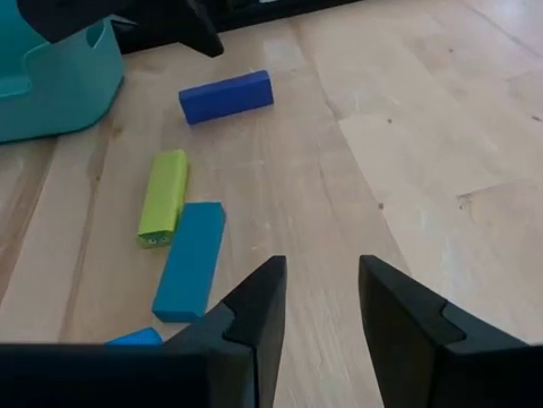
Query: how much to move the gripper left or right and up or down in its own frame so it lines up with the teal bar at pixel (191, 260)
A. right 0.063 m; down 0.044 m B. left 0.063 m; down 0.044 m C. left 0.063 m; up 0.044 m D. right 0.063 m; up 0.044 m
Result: B. left 0.063 m; down 0.044 m
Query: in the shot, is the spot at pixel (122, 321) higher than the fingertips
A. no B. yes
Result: A. no
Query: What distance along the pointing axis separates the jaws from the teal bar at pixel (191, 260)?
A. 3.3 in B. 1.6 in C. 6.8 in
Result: A. 3.3 in
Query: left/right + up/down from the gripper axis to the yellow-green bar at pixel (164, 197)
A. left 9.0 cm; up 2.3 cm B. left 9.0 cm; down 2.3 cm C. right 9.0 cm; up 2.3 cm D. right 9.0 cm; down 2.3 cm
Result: B. left 9.0 cm; down 2.3 cm
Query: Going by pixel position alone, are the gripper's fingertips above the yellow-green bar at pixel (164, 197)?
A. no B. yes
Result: A. no
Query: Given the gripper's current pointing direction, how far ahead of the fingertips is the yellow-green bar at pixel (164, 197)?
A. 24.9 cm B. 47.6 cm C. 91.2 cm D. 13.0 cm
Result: D. 13.0 cm
